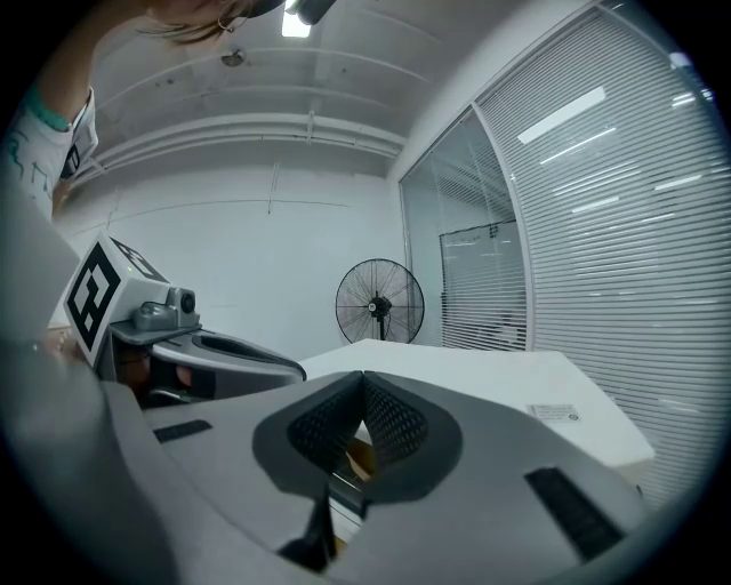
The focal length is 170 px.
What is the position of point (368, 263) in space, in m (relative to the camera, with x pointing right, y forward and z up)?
(0.010, 1.460, 0.206)

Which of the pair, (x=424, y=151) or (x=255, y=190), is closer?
(x=424, y=151)

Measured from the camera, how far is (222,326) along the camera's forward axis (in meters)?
1.329

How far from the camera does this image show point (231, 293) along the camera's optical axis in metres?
1.384

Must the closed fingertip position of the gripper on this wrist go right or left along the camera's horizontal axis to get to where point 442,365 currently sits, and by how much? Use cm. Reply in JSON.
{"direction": "right", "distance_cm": 12.4}

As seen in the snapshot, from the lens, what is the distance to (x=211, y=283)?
4.347 feet

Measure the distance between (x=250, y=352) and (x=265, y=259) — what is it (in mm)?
1665

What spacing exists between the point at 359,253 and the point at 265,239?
3.158 feet

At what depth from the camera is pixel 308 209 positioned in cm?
167.4

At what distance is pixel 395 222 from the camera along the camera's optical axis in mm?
1820

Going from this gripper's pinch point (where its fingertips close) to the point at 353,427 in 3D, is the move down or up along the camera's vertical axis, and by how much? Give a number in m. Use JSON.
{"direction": "down", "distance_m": 0.029}

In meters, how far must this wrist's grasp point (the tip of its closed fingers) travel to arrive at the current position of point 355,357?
0.209

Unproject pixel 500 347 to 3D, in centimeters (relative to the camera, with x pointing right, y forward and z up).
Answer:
(73.6, 78.1, -33.4)

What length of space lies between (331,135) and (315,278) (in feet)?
4.834

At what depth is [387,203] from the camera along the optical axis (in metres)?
1.958

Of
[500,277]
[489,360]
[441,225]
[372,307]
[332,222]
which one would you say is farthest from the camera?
[332,222]

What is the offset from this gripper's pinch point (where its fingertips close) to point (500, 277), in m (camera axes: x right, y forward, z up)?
(0.731, 0.690, 0.109)

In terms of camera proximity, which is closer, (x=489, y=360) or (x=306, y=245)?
(x=489, y=360)

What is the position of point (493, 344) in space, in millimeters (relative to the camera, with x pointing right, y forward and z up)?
(722, 826, -326)

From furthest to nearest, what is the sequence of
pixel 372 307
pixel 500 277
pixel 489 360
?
pixel 372 307 → pixel 500 277 → pixel 489 360

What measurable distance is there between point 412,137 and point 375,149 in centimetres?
42.4

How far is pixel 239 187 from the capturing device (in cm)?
144.4

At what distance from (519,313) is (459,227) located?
2.180ft

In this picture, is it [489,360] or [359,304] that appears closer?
[489,360]

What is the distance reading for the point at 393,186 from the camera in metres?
1.813

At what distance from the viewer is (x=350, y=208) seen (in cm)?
181.2

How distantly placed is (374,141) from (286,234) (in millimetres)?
1375
